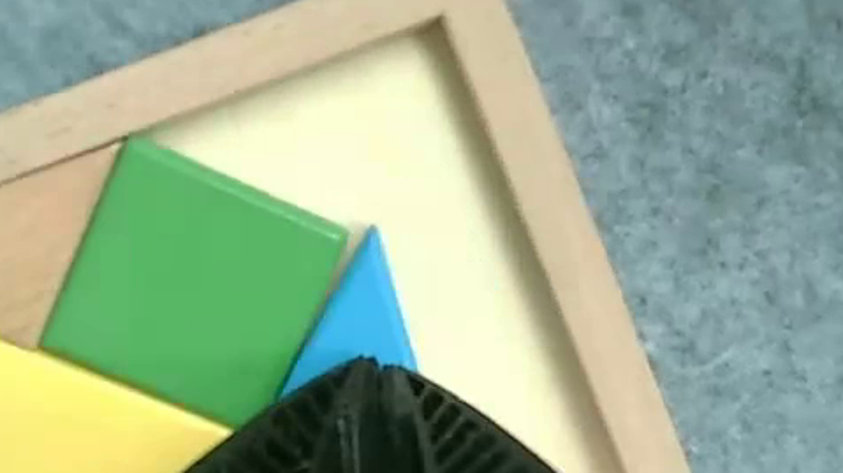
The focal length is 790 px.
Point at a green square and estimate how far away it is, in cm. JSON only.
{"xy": [196, 285], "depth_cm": 11.8}
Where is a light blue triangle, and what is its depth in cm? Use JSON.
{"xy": [361, 320], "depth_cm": 12.0}
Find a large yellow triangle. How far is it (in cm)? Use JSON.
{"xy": [32, 454], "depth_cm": 12.0}
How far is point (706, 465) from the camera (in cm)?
13.6
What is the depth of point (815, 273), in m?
0.133
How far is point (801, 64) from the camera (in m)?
0.130
